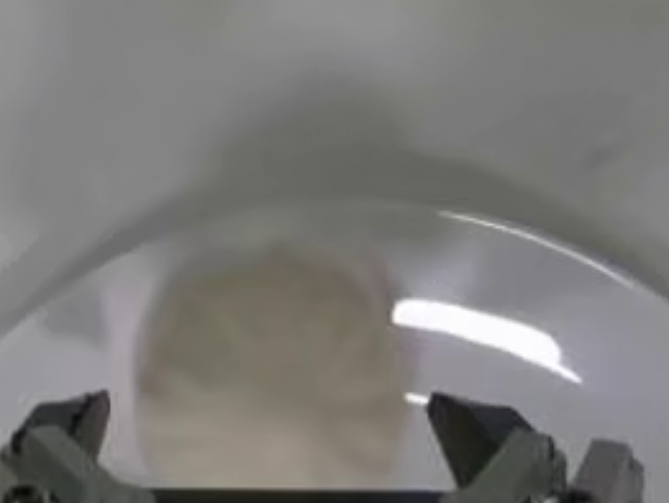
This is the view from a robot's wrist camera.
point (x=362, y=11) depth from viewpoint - 29.2 centimeters
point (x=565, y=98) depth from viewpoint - 29.7 centimeters
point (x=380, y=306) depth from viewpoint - 26.8 centimeters
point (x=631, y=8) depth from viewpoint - 30.4 centimeters
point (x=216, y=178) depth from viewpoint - 27.8 centimeters
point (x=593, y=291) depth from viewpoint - 27.2 centimeters
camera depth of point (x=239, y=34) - 28.5 centimeters
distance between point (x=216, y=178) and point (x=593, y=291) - 12.3 centimeters
